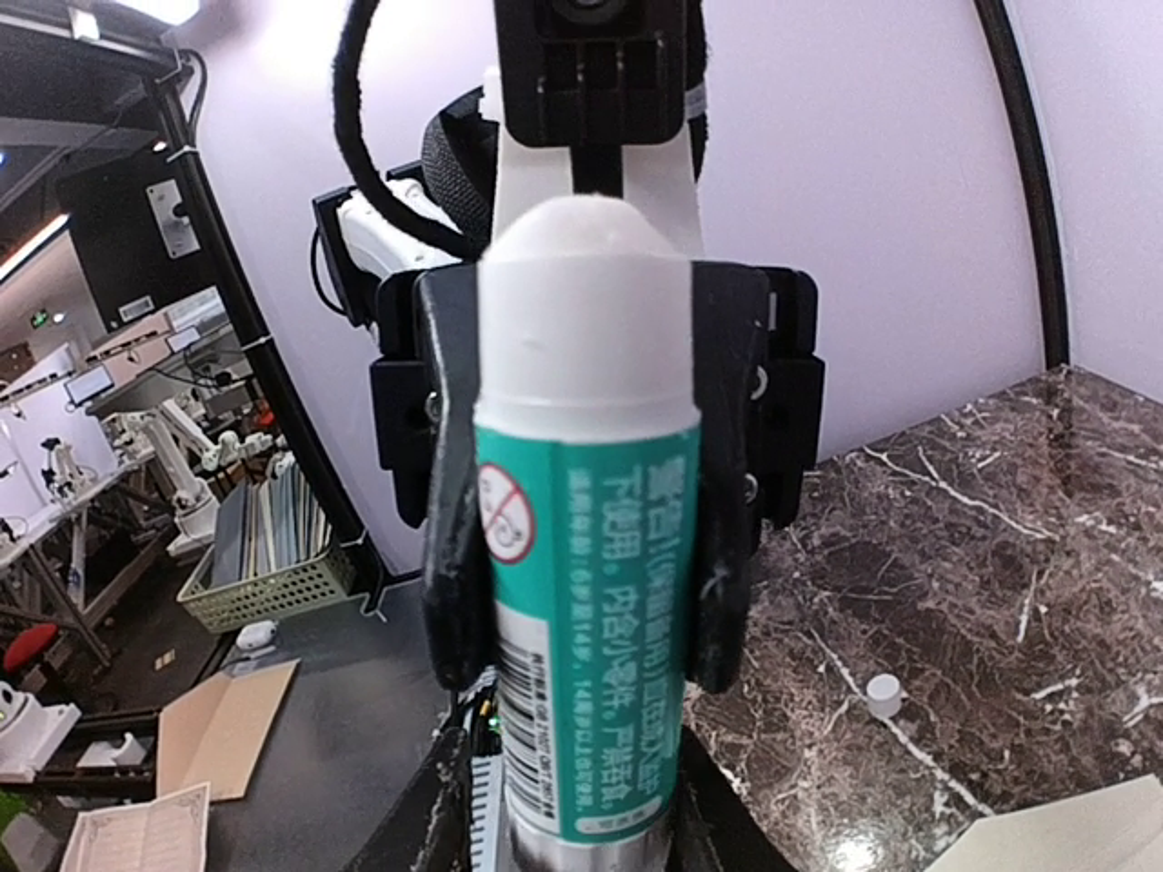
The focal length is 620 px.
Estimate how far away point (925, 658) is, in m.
0.393
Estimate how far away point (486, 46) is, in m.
0.584
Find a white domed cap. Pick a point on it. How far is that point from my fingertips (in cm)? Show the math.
Where the fingertips would meet: pixel (566, 753), depth ≈ 9.4 cm
White domed cap: pixel (587, 355), depth ≈ 5.3 cm
Forward = object depth - fingertip depth = 5.3 - 9.4 = -4.1 cm
Right of the fingertips ≈ 0.2 cm
Down from the fingertips ≈ -5.9 cm
Total distance = √(forward² + right² + down²) = √((-4.1)² + 0.2² + (-5.9)²) = 7.2 cm
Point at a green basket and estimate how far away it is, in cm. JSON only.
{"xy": [309, 585], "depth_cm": 77.9}
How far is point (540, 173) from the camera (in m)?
0.134
